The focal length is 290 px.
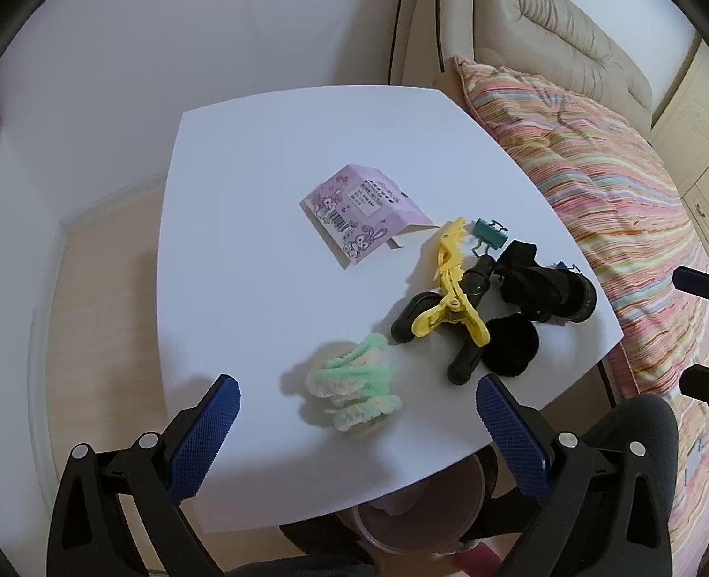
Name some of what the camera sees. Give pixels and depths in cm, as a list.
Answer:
- green fuzzy wad (355, 388): 11.2 cm
- white table (262, 179): 20.1 cm
- flattened pink carton (362, 214): 17.2 cm

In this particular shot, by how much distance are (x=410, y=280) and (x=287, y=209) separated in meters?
0.095

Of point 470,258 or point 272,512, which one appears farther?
point 470,258

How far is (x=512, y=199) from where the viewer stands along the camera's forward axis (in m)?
0.229

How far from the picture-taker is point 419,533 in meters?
0.356

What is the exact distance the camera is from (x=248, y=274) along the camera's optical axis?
16.2 cm

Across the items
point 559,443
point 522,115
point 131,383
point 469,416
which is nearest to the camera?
point 559,443

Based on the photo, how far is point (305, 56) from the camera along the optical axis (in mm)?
635

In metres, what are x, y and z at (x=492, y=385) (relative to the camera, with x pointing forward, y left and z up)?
(0.096, -0.052, -0.037)

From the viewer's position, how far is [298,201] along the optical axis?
19.3 cm

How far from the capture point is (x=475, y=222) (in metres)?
0.206

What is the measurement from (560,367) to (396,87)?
37.2 cm

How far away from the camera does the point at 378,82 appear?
780mm

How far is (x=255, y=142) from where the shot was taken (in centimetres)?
22.3

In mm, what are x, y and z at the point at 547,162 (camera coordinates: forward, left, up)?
(405, -352, 236)

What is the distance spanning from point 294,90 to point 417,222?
0.825 ft

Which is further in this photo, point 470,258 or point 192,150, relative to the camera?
point 192,150

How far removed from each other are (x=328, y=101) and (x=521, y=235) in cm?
24.5
